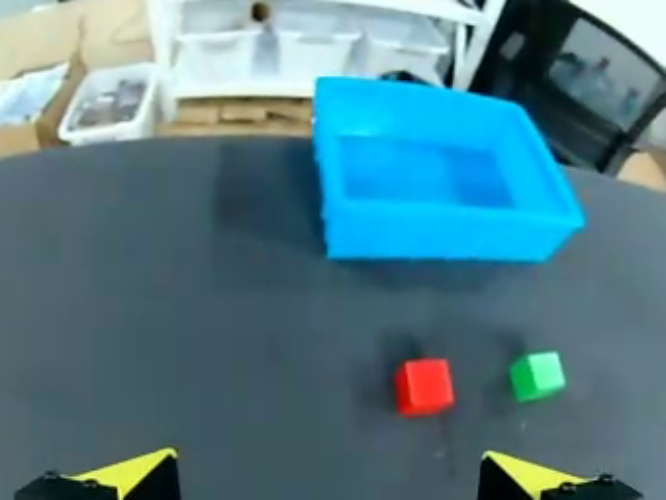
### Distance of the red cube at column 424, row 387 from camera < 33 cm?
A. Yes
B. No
A. Yes

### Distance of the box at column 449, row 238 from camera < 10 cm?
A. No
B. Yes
A. No

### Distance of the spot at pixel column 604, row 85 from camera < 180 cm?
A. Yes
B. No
A. Yes

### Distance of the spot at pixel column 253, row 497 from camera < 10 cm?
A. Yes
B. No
B. No

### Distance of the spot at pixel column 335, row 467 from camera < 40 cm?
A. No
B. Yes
B. Yes

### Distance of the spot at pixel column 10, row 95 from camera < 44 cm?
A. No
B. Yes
A. No

